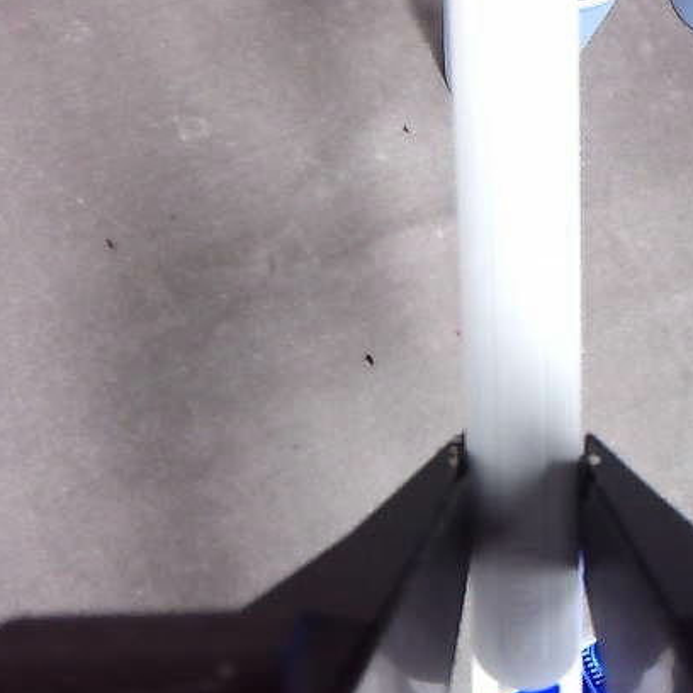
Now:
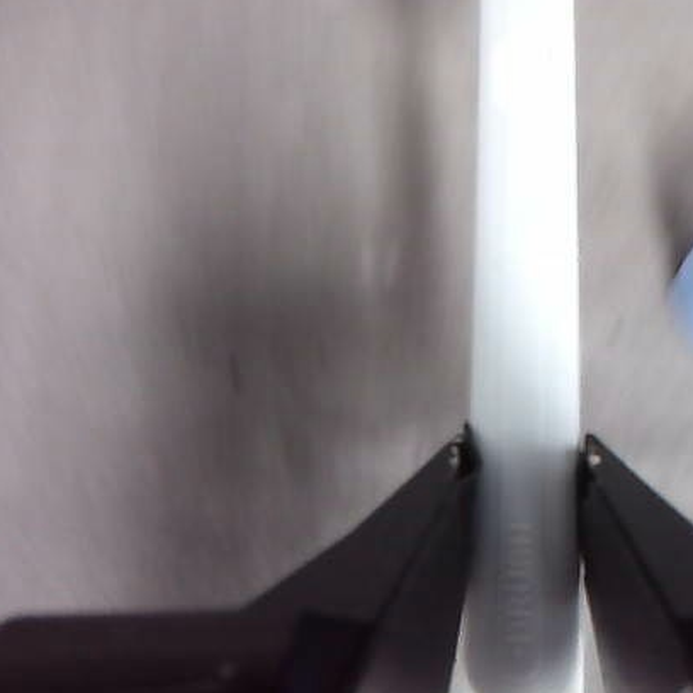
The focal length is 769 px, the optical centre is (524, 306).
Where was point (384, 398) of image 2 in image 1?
[235, 224]
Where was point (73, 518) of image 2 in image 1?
[31, 370]
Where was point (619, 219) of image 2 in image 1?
[389, 29]
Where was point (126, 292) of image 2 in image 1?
[3, 205]
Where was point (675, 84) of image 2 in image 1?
out of view
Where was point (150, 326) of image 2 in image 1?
[32, 224]
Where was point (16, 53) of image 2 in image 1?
out of view
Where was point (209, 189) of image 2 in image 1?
[36, 107]
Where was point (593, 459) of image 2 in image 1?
on the gripper
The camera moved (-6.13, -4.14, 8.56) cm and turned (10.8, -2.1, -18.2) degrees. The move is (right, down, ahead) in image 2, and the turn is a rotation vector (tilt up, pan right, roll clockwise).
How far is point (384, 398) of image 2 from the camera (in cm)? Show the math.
Match in image 1: (235, 224)
Lens distortion: small
Corrected for the turn = (235, 224) rotated by (-10.8, 2.1, 18.2) degrees = (286, 287)
Shift in y = 287 - 398 = -111 px
Pixels from centre = 287 - 306 = -19 px
Depth = (focal length * move down - pixels from centre * move ahead) / shift = (769 * (-4.14) - (-19) * 8.56) / (-111) = (-3183.66 - (-162.64)) / (-111) = -3021.02 / (-111) = 27.2 cm
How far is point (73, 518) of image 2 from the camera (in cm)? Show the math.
Match in image 1: (31, 370)
Lens distortion: small
Corrected for the turn = (31, 370) rotated by (-10.8, 2.1, 18.2) degrees = (45, 360)
Shift in y = 360 - 518 = -158 px
Pixels from centre = 360 - 306 = 54 px
Depth = (focal length * move down - pixels from centre * move ahead) / shift = (769 * (-4.14) - 54 * 8.56) / (-158) = (-3183.66 - 462.24) / (-158) = -3645.9 / (-158) = 23.1 cm
